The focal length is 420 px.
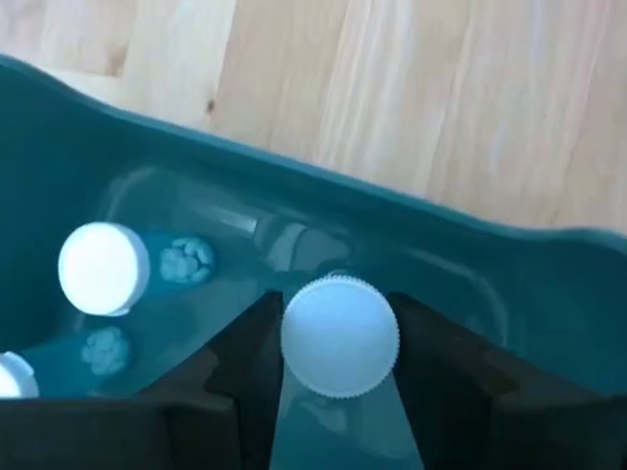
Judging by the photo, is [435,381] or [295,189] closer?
[435,381]

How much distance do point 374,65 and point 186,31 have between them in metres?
0.082

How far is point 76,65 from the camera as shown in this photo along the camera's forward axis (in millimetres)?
189

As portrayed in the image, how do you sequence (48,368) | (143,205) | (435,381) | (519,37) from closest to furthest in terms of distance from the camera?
(435,381), (48,368), (519,37), (143,205)

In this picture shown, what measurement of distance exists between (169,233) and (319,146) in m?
0.071

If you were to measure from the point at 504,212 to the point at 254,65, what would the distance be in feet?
0.378

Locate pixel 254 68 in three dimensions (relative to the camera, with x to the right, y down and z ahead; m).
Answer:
(-0.025, -0.069, 0.175)

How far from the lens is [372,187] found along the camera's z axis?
116 millimetres

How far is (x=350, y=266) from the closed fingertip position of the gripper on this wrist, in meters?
0.058

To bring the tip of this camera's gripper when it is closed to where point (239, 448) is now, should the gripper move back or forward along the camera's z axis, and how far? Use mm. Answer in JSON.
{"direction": "back", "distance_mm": 49}

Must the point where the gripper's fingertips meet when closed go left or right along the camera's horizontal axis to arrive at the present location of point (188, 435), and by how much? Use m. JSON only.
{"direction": "left", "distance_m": 0.019}

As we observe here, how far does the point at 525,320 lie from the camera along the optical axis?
0.148 metres

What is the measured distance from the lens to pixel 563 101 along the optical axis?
0.157 meters

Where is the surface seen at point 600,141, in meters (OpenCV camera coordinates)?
(0.103, -0.034, 0.155)

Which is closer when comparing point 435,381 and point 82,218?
point 435,381

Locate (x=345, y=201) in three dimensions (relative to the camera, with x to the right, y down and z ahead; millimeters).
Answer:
(11, -11, 142)

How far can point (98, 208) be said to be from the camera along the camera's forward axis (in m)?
0.180

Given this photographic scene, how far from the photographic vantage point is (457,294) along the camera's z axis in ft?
0.525

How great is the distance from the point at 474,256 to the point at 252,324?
0.318ft

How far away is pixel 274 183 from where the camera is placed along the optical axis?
15.8 centimetres

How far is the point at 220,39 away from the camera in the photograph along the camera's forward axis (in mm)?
178

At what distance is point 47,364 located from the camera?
0.137 metres

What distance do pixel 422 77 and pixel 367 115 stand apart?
0.082 ft

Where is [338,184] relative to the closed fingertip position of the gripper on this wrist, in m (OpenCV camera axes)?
(0.001, -0.034, 0.009)

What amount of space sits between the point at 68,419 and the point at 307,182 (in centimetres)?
10.4

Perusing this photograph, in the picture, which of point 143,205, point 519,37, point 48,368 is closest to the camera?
point 48,368
